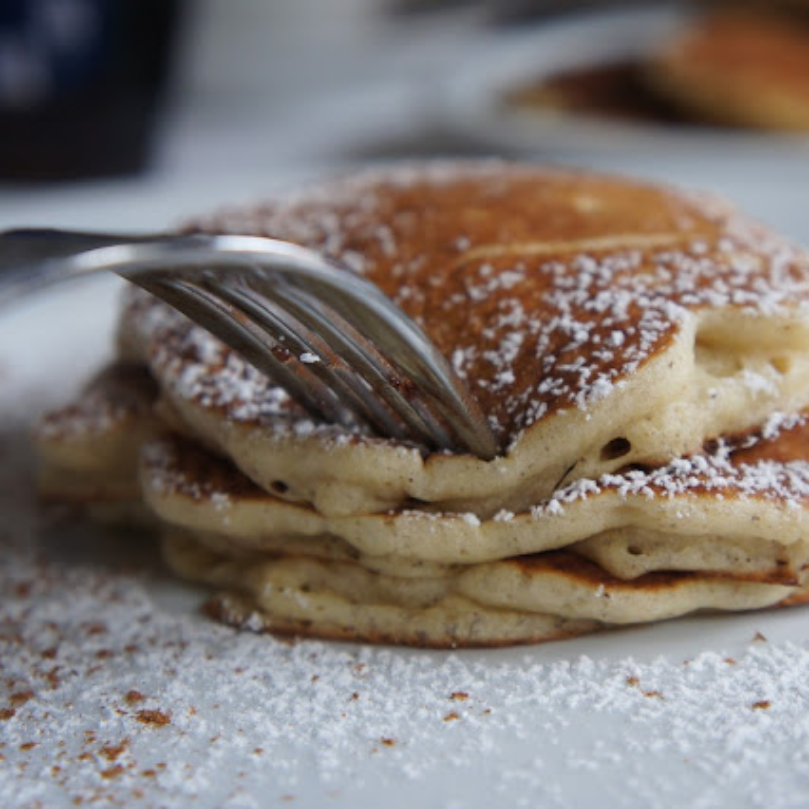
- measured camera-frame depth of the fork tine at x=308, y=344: 0.235 m
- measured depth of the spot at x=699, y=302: 0.249 m
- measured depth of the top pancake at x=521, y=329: 0.250 m
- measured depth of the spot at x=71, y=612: 0.252 m
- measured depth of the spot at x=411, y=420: 0.240 m
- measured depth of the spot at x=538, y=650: 0.241 m
